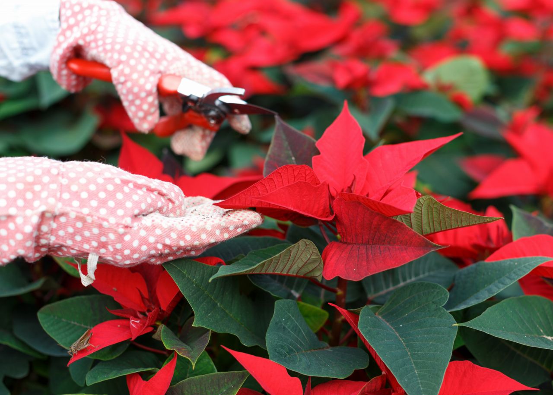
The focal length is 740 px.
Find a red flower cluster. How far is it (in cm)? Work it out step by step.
Pixel: (350, 199)
Opposite edges: (219, 203), (438, 246)
Size in the image = sqrt((438 - 219)^2 + (246 - 203)^2) = 223 px
Physical size: about 17.4 cm
Distance from the camera = focal length * physical size / size in the image = 740 * 17.4 / 223 = 57.7 cm
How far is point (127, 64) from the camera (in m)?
0.70
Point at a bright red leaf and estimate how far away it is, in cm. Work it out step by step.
Pixel: (370, 243)
Opposite edges: (325, 248), (440, 246)
Size in the image = sqrt((440 - 325)^2 + (248 - 246)^2) = 115 px
Physical size: about 8.7 cm
Distance from the camera = focal length * physical size / size in the image = 740 * 8.7 / 115 = 56.0 cm
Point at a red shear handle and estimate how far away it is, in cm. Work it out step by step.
Pixel: (163, 90)
Opposite edges: (70, 59), (216, 130)
Size in the image = sqrt((216 - 70)^2 + (130 - 59)^2) = 162 px
Physical size: about 15.8 cm
Distance from the camera = focal length * physical size / size in the image = 740 * 15.8 / 162 = 72.2 cm
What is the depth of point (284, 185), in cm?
57.2
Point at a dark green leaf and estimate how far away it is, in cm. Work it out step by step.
Pixel: (221, 302)
Opposite edges: (164, 263), (265, 332)
Size in the image = sqrt((265 - 164)^2 + (332 - 263)^2) = 122 px
Physical size: about 9.7 cm
Distance from the camera = focal length * physical size / size in the image = 740 * 9.7 / 122 = 58.8 cm
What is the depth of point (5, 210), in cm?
53.7
